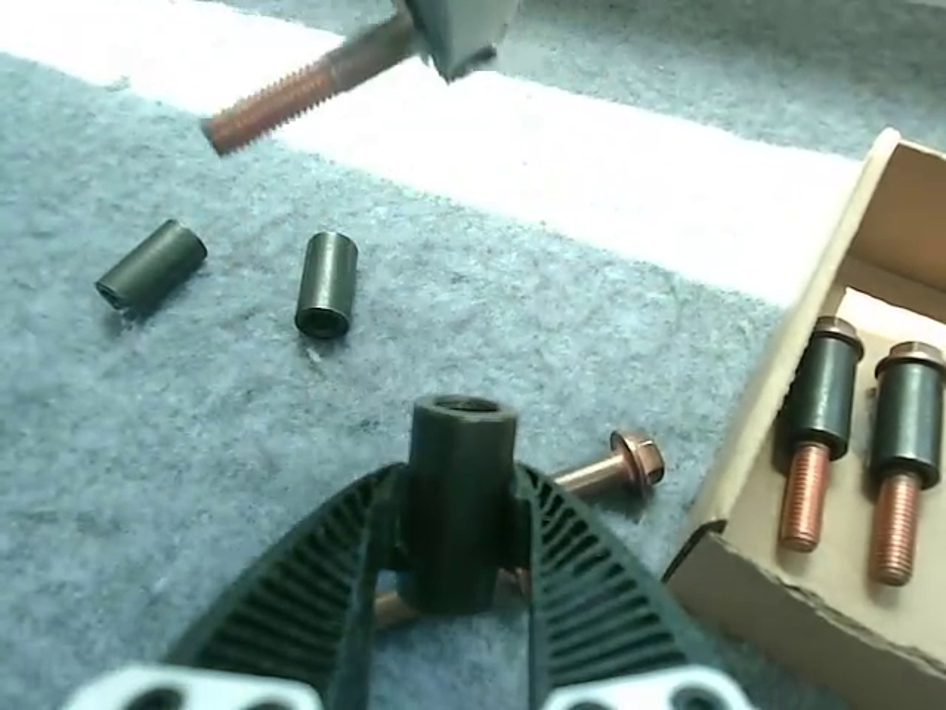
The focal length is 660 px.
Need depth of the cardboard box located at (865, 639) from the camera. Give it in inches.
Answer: 5.1
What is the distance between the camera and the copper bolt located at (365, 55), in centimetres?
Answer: 12.9
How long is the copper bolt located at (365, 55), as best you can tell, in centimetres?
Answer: 4.4
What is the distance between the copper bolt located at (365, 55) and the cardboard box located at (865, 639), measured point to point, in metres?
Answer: 0.148
